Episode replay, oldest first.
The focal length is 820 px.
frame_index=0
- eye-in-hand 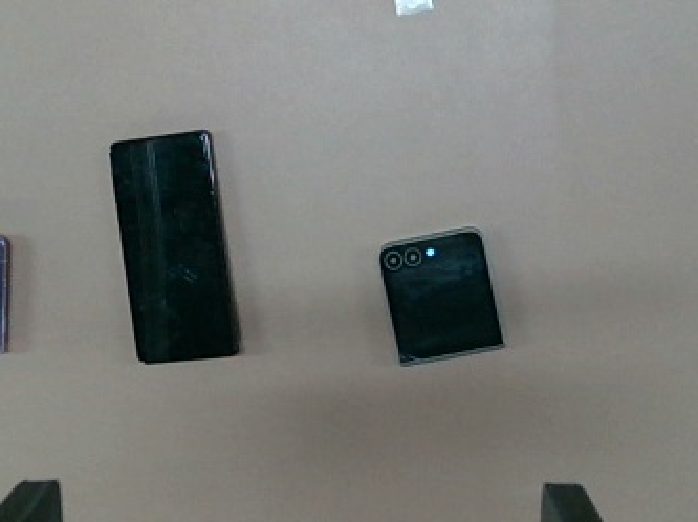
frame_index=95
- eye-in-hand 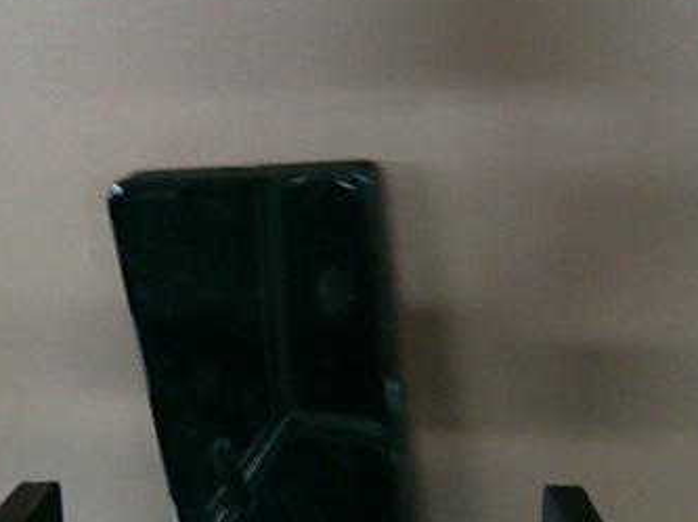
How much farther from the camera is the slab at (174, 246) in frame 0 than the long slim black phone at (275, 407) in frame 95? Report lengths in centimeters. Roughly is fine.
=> 34 centimetres
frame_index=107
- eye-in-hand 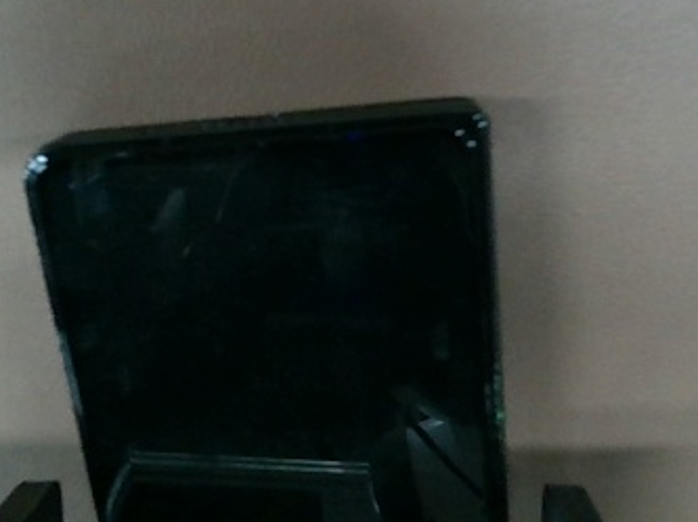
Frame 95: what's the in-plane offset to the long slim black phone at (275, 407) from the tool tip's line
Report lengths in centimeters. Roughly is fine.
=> 1 centimetre left / 0 centimetres up
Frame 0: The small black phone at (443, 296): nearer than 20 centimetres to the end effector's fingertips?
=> no
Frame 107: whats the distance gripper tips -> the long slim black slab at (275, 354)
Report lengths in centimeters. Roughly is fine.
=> 5 centimetres
